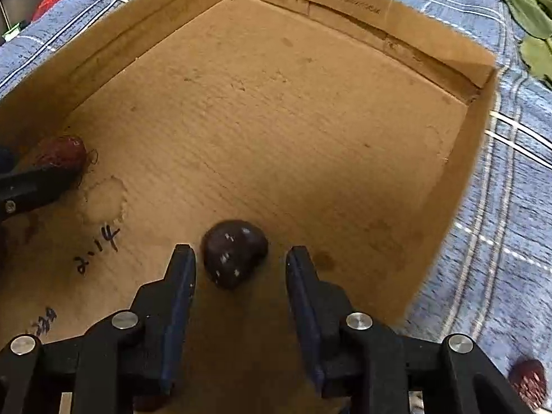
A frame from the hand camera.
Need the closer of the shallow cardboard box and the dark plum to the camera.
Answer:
The dark plum
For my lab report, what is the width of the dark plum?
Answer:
0.026 m
